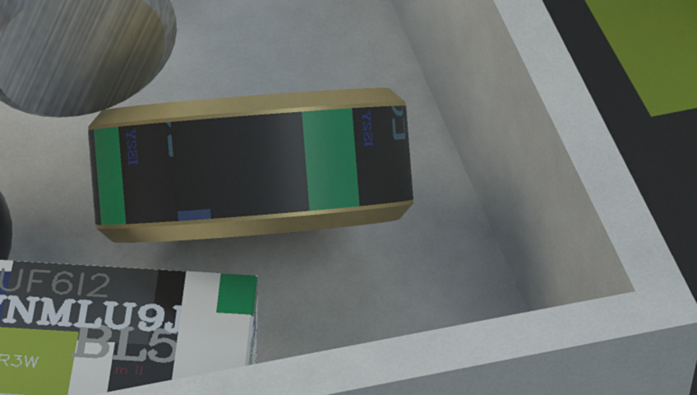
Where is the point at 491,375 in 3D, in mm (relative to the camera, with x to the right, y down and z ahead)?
(33, 41, 542)

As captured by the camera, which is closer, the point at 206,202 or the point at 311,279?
the point at 206,202

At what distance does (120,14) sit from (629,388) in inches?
6.28

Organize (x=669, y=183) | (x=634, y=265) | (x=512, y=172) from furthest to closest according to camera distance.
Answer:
(x=669, y=183), (x=512, y=172), (x=634, y=265)

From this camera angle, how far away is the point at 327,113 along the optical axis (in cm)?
59.0

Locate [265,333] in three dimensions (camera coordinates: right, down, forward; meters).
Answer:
(-0.023, 0.037, 0.637)

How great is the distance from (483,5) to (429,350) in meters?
0.132

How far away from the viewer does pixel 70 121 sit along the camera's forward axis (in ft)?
2.272

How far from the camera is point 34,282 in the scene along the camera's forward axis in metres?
0.598

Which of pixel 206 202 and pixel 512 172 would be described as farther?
pixel 512 172

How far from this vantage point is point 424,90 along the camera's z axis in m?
0.707

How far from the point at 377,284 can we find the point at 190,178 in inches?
3.37

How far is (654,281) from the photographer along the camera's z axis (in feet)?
1.831

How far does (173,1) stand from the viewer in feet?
2.401

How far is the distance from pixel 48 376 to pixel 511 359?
0.117 meters

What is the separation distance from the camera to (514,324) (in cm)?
54.7

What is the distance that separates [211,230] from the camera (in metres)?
0.587
